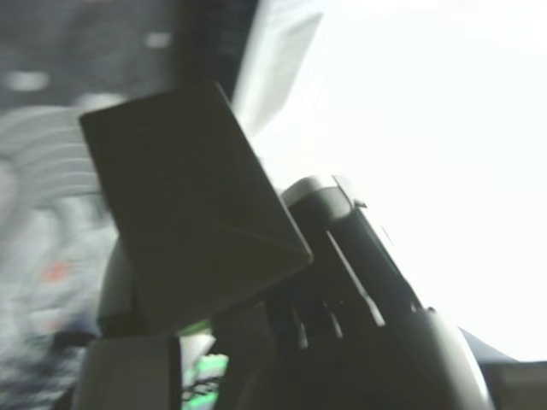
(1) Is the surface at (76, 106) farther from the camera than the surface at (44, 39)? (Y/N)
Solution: Y
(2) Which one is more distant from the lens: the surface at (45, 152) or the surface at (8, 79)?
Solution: The surface at (45, 152).
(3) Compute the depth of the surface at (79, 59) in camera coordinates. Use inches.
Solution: Roughly 3.5 inches.
